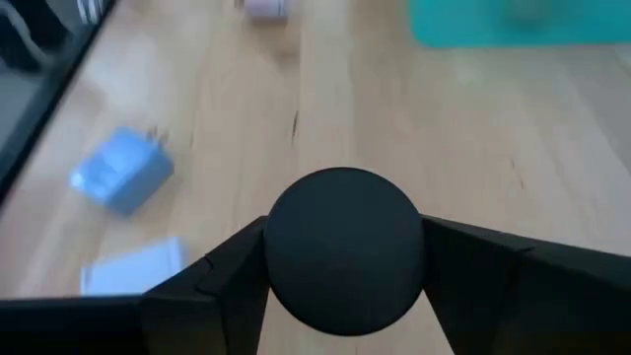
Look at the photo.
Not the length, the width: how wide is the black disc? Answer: 42 millimetres
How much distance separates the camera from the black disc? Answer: I'd say 86 millimetres.
